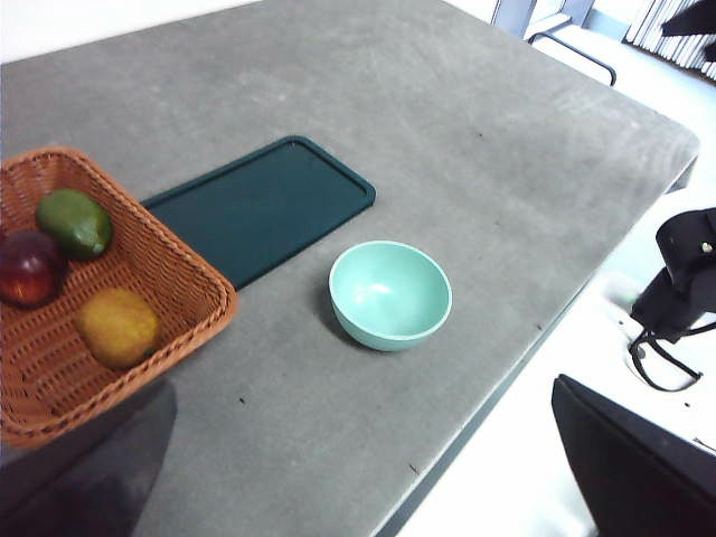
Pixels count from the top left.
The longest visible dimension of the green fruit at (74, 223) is 77mm.
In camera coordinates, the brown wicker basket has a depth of 430mm.
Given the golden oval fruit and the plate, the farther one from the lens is the plate.
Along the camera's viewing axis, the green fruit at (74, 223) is 469mm out.
